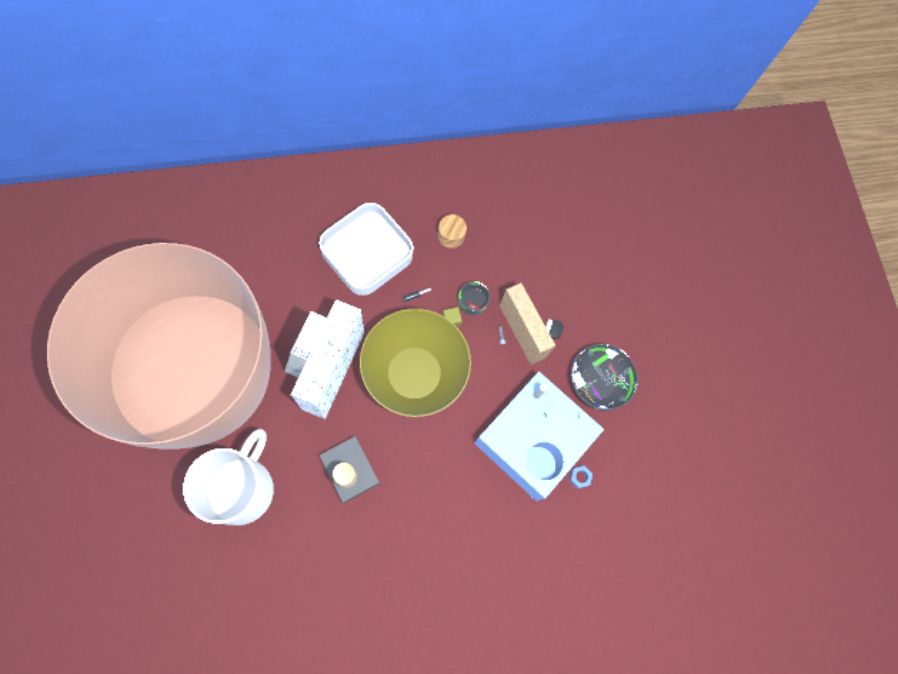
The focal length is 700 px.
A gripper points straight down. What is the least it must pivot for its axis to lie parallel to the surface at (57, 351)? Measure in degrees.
2

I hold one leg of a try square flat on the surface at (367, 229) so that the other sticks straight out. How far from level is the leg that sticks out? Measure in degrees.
90

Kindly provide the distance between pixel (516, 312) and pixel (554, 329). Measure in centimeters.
8.0

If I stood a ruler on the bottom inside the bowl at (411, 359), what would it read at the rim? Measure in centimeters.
6.3

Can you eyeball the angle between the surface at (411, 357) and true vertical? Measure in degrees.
90

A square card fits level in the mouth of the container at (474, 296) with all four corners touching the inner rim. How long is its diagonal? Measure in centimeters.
4.0

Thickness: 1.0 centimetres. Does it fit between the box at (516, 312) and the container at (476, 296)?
Yes

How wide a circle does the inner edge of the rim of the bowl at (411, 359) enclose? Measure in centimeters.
13.8

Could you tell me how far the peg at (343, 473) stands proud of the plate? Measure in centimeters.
5.8

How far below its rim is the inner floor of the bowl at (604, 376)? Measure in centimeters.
3.1

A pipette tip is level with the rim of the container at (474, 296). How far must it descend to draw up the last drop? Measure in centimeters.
2.2

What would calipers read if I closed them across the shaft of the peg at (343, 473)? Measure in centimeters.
2.6

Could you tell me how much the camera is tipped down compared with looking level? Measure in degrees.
73

